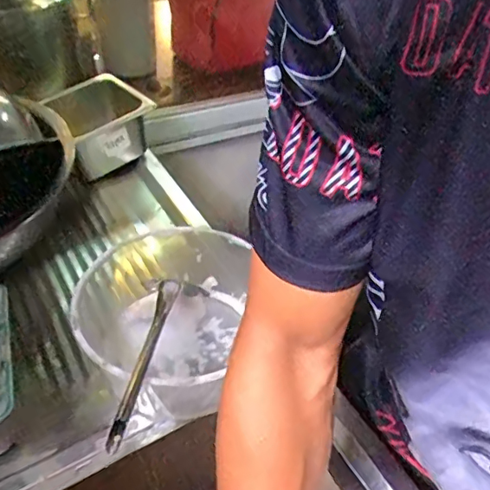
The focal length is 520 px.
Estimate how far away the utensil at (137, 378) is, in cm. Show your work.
Endpoints: (172, 280), (112, 454)
Real span ≈ 18.5 cm
Apparent span = √((172 - 112)² + (454 - 280)²) = 184 px
Distance from the camera = focal length × real span / apparent span = 520 × 18.5 / 184 = 52.3 cm
